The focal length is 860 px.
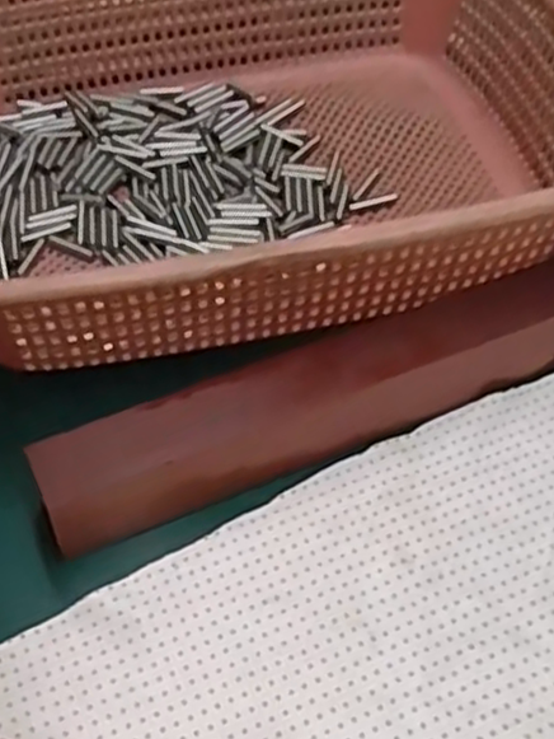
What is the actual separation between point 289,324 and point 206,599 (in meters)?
0.111

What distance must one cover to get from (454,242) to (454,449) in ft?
0.251

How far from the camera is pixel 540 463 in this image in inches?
12.94

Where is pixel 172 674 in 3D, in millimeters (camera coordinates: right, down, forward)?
(-33, 97, 270)

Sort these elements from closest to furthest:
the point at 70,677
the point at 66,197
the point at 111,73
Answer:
the point at 70,677 → the point at 66,197 → the point at 111,73

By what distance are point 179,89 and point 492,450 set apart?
0.822ft

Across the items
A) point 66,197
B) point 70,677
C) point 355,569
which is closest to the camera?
point 70,677

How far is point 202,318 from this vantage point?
1.045ft

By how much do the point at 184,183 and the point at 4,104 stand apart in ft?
0.360

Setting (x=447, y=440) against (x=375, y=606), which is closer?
(x=375, y=606)

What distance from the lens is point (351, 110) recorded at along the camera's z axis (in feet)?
1.466

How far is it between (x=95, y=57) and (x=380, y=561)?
293mm

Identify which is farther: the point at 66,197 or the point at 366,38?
the point at 366,38

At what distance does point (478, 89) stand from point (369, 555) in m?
0.252

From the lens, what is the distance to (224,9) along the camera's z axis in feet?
1.435

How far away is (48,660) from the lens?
268 millimetres

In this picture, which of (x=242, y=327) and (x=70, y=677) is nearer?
(x=70, y=677)

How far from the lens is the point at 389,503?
0.314 m

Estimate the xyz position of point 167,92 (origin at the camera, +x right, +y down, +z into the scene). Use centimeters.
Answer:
(-5.7, -14.3, 44.9)

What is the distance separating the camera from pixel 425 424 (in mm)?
338

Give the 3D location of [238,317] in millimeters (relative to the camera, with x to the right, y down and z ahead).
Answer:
(-15, -19, 324)

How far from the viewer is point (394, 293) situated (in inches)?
13.19

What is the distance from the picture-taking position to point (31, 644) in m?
0.271
